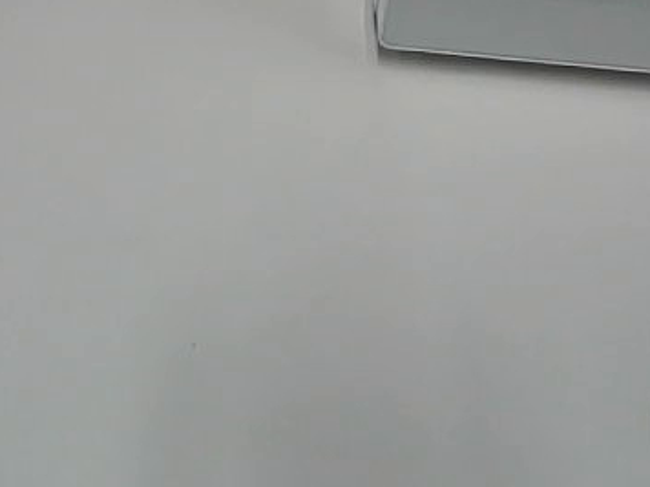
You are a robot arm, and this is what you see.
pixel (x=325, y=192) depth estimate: 0.45 m
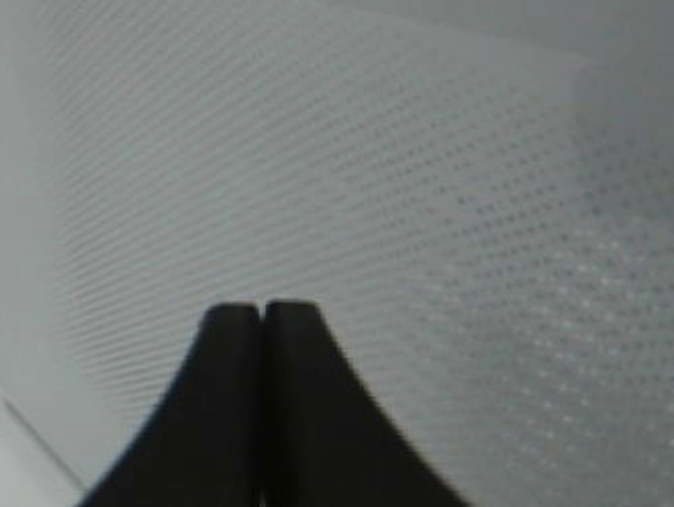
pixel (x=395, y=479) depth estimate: 0.08 m
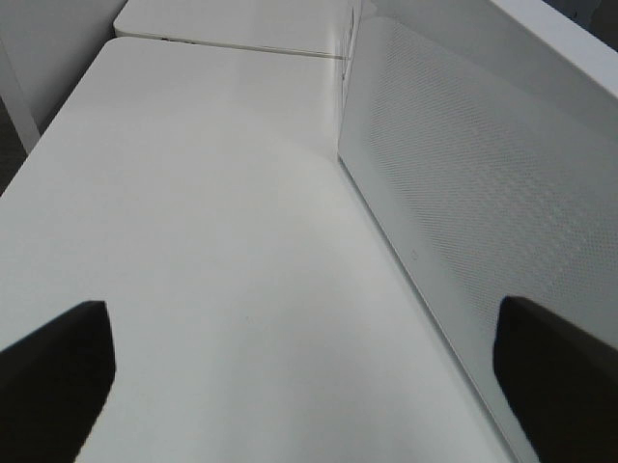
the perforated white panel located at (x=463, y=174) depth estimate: 0.32 m
